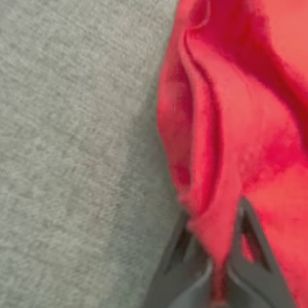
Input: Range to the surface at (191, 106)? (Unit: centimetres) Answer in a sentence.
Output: Along the camera's viewing axis, the surface at (191, 106) is 11.7 centimetres out.
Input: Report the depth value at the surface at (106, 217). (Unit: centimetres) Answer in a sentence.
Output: Seen from the camera, the surface at (106, 217) lies at a depth of 10.2 centimetres.
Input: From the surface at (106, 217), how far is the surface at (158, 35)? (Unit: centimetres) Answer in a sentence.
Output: In the real scene, the surface at (106, 217) and the surface at (158, 35) are separated by 6.5 centimetres, point to point.
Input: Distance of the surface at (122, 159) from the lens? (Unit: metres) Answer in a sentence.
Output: The surface at (122, 159) is at a depth of 0.111 metres.
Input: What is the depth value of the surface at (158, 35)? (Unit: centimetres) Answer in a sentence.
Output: Along the camera's viewing axis, the surface at (158, 35) is 13.8 centimetres out.
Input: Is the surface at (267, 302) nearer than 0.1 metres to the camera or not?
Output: yes
